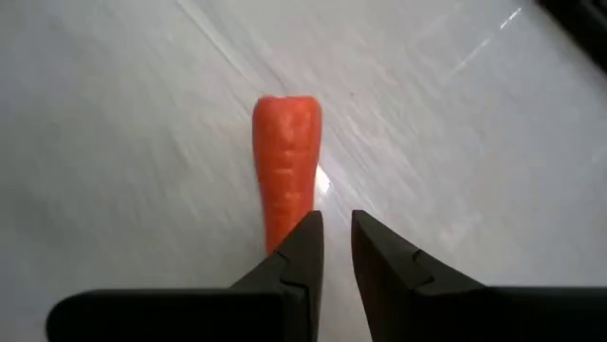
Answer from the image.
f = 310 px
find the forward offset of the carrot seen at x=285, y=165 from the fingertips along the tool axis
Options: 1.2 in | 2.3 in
2.3 in
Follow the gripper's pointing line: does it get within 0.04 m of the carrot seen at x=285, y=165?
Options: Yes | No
Yes
